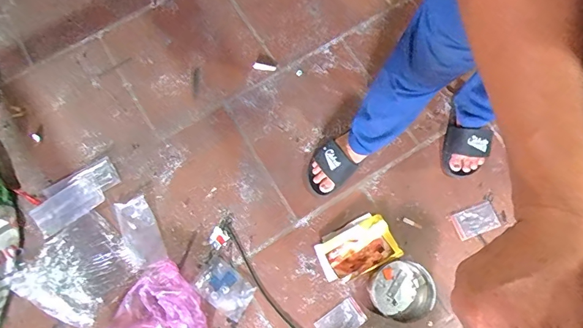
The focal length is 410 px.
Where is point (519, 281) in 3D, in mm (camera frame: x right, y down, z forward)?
(124, 64, 226)

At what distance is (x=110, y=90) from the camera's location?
1.180 metres

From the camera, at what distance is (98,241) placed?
1083 millimetres

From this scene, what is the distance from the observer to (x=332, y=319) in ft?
3.418

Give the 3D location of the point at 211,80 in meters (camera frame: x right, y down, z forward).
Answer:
(-0.236, -0.247, 1.224)

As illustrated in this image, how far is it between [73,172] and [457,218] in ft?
3.412

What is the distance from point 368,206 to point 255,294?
0.371 m

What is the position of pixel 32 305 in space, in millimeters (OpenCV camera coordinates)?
(-647, 354, 1035)

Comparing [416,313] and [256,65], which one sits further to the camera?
[256,65]

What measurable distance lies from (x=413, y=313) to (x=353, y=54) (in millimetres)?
731

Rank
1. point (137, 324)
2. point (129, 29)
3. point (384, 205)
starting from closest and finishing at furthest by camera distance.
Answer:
point (137, 324), point (384, 205), point (129, 29)

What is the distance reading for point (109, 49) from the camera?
3.959 feet

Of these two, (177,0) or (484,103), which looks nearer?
(484,103)

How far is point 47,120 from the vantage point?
116.5cm

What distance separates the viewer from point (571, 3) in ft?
0.843

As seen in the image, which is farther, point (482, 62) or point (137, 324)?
point (137, 324)

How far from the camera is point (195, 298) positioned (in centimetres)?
101.8

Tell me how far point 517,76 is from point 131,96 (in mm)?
1099

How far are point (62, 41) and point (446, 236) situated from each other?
4.006 feet

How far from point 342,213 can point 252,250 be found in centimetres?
25.7

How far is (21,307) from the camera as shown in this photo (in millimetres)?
1035

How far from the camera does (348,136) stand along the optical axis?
3.548 feet

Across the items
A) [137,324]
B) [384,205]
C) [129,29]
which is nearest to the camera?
[137,324]
